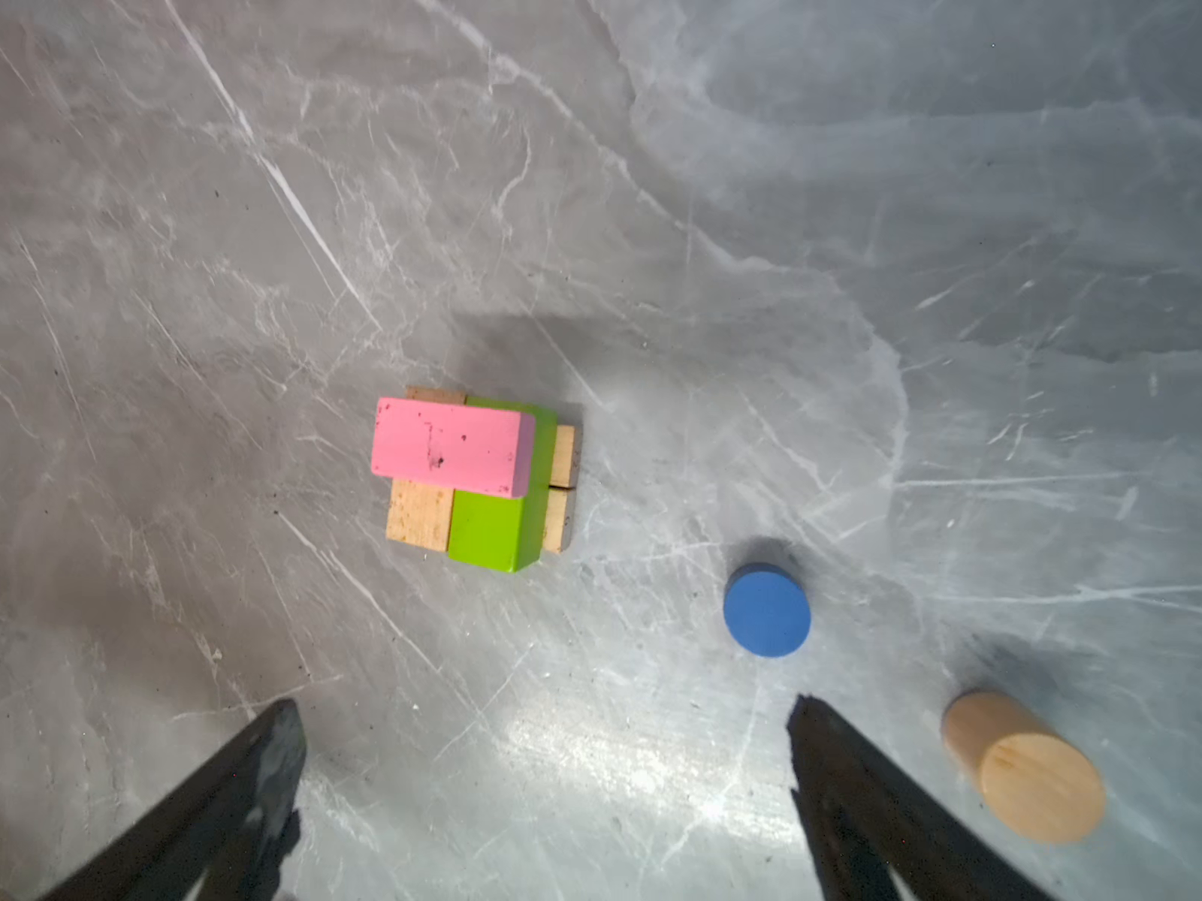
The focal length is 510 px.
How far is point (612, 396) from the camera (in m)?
0.224
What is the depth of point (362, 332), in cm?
27.1
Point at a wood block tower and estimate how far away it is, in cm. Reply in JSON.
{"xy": [472, 477], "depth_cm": 18.0}
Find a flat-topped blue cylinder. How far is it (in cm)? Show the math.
Position in the image: (768, 613)
Edge pixels: (723, 610), (810, 610)
Apparent span = 810 - 723 = 87 px
True span ~ 3.0 cm
Distance from the camera = focal length * true span / apparent span = 510 * 3.0 / 87 = 17.6 cm
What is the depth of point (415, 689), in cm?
25.3
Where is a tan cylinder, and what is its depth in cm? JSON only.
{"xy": [1028, 769], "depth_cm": 14.9}
